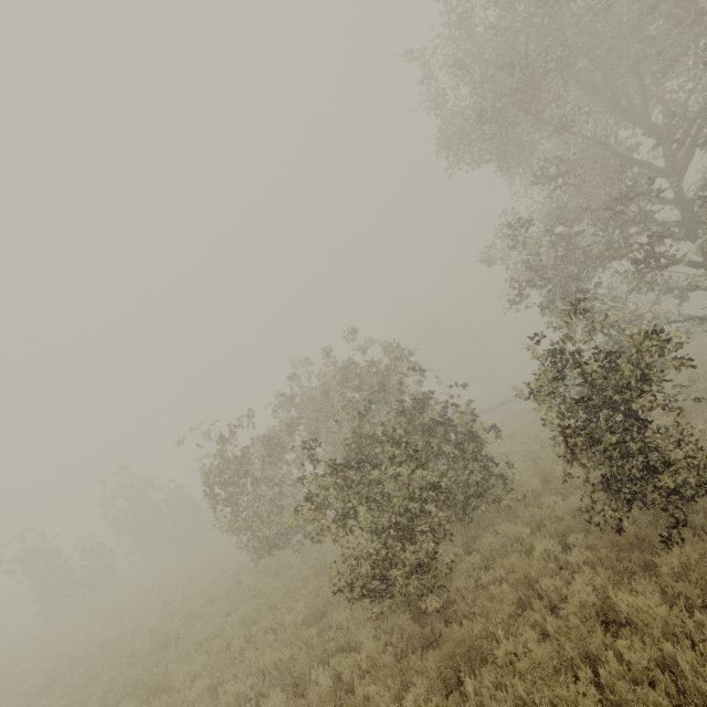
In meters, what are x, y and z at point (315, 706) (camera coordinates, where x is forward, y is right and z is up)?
(5.24, -0.57, -5.23)

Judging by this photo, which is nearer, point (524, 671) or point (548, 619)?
point (524, 671)

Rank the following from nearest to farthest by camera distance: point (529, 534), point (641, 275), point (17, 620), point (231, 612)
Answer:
1. point (529, 534)
2. point (641, 275)
3. point (231, 612)
4. point (17, 620)

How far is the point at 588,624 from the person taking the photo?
4961mm

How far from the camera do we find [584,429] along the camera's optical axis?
19.4 ft

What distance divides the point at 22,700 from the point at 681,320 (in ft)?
76.8

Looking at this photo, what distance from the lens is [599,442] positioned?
236 inches

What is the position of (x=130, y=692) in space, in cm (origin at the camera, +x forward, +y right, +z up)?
(840, -529, -804)

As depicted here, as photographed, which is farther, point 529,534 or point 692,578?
point 529,534

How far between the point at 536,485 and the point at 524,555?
137 inches

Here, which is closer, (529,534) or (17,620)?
(529,534)

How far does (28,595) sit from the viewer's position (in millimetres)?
31484

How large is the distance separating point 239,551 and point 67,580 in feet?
40.6

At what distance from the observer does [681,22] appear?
951 cm

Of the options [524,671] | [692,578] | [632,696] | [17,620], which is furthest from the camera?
[17,620]

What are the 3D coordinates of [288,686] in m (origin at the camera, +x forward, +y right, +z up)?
(6.76, -1.24, -6.37)

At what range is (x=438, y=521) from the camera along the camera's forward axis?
704 cm

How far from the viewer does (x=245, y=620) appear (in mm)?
9297

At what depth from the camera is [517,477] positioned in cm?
1207

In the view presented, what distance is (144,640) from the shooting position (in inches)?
434
